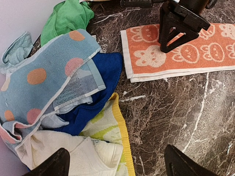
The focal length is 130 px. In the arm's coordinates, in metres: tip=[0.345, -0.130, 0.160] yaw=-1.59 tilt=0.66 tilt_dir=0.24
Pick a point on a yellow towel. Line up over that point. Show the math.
Yellow towel: at (118, 121)
Going straight down, the gripper lands at: (132, 131)
Error right in the picture ≈ -0.023 m
Error up in the picture ≈ 0.023 m
Picture right, in the arm's axes = (cos(yaw), sin(yaw)) = (cos(-1.59), sin(-1.59)) = (-0.019, -1.000)
Picture up, in the arm's axes = (-sin(yaw), cos(yaw)) = (1.000, -0.019)
Move = error right × picture right + error up × picture up = -0.023 × (-0.019, -1.000) + 0.023 × (1.000, -0.019) = (0.023, 0.023) m
Target = tip + move = (0.345, -0.130) + (0.023, 0.023) = (0.368, -0.107) m
Length of the move = √(0.023² + 0.023²) = 0.033 m
Already lined up (within 0.02 m)? 0.033 ≥ 0.02, so no
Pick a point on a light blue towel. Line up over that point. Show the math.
Light blue towel: at (40, 77)
Going straight down, the gripper lands at: (132, 131)
Error right in the picture ≈ -0.171 m
Error up in the picture ≈ 0.106 m
Picture right, in the arm's axes = (cos(yaw), sin(yaw)) = (cos(-1.59), sin(-1.59)) = (-0.019, -1.000)
Picture up, in the arm's axes = (-sin(yaw), cos(yaw)) = (1.000, -0.019)
Move = error right × picture right + error up × picture up = -0.171 × (-0.019, -1.000) + 0.106 × (1.000, -0.019) = (0.109, 0.169) m
Target = tip + move = (0.345, -0.130) + (0.109, 0.169) = (0.454, 0.039) m
Length of the move = √(0.109² + 0.169²) = 0.201 m
Already lined up (within 0.02 m)? 0.201 ≥ 0.02, so no
